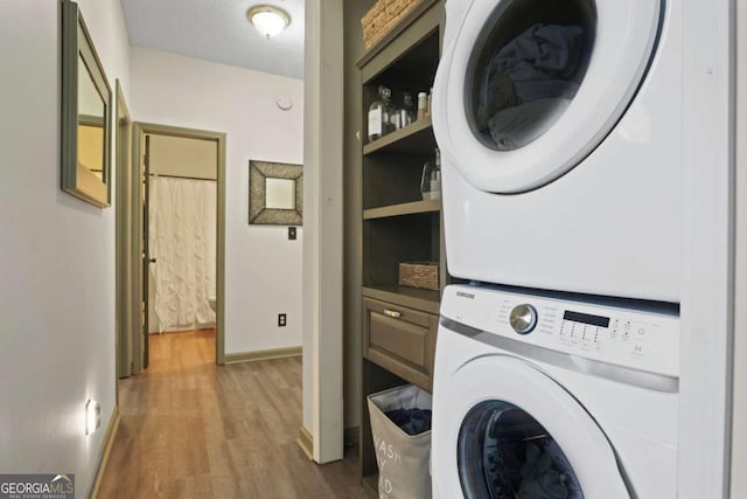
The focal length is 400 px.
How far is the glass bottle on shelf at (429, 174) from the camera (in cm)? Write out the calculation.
Edges: (435, 148), (435, 199)
Physical size ≈ 19.3 cm
Size in pixels = 199 - 148 = 51 px
Depth = focal length × physical size / size in pixels = 400 × 19.3 / 51 = 151.4 cm
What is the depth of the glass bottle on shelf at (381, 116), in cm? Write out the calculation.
Edges: (378, 86), (381, 137)
Physical size ≈ 21.1 cm
Size in pixels = √((381 - 378)² + (137 - 86)²) = 51 px
Depth = focal length × physical size / size in pixels = 400 × 21.1 / 51 = 165.5 cm
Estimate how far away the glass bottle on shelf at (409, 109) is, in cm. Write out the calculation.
Edges: (406, 91), (408, 125)
Physical size ≈ 15.1 cm
Size in pixels = √((408 - 406)² + (125 - 91)²) = 34 px
Depth = focal length × physical size / size in pixels = 400 × 15.1 / 34 = 177.6 cm
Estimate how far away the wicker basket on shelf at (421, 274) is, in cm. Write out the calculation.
Edges: (398, 276), (439, 276)
Physical size ≈ 16.5 cm
Size in pixels = 439 - 398 = 41 px
Depth = focal length × physical size / size in pixels = 400 × 16.5 / 41 = 161.0 cm
